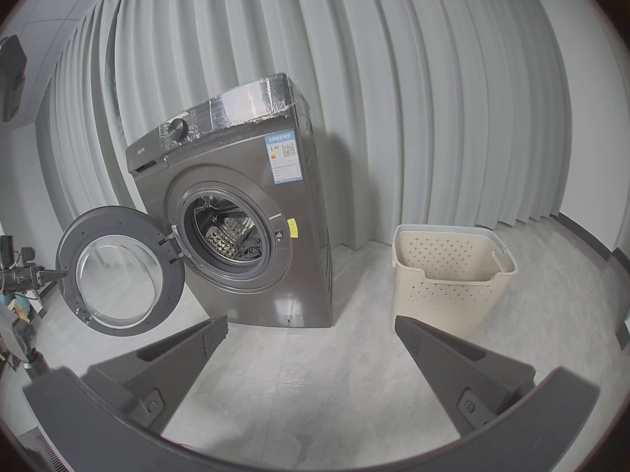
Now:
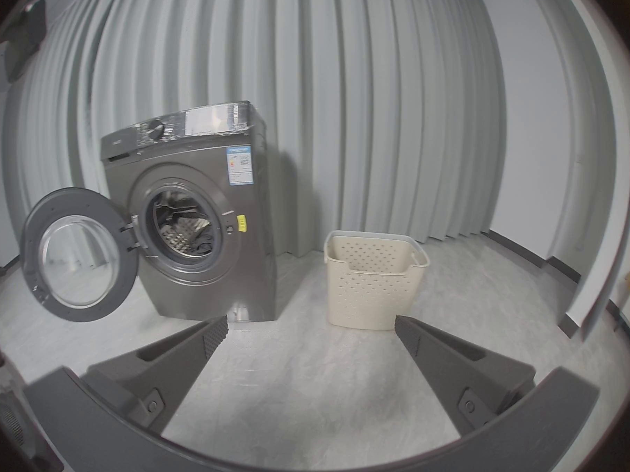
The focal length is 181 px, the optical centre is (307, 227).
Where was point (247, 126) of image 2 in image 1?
[287, 106]
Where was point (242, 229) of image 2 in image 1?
[294, 234]
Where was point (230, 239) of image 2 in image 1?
[281, 246]
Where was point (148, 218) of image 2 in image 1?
[188, 225]
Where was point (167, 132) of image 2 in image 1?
[191, 129]
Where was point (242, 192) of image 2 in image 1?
[289, 189]
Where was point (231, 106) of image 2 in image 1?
[264, 82]
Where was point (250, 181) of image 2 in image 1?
[297, 176]
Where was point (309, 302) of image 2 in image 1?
[370, 304]
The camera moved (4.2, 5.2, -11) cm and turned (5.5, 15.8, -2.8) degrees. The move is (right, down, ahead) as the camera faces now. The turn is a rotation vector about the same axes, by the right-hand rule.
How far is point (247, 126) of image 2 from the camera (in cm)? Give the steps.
In image 1: (287, 106)
Lens distortion: too large to triangulate
Depth ≈ 44.1 cm
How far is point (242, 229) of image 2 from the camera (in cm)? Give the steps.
In image 1: (294, 234)
Lens distortion: small
With the camera's turn undone = (294, 234) rotated by (-5.5, -15.8, 2.8) degrees = (240, 251)
Disparity in y = 251 - 229 = 22 px
Pixels from centre = 251 - 227 = 24 px
Depth = (focal length × move down - pixels from centre × move ahead) / disparity = (181 × 5.2 - 24 × (-11)) / 22 = (941.2 - (-264)) / 22 = 1205.2 / 22 = 54.8 cm
